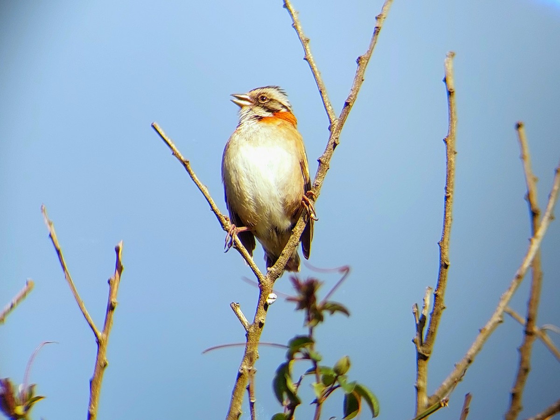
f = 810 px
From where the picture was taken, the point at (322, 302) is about 19.6 in away.
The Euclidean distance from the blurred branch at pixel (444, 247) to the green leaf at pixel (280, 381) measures 5.8 in.
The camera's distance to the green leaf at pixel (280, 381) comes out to 19.7 in.
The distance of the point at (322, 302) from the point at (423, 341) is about 3.6 in.
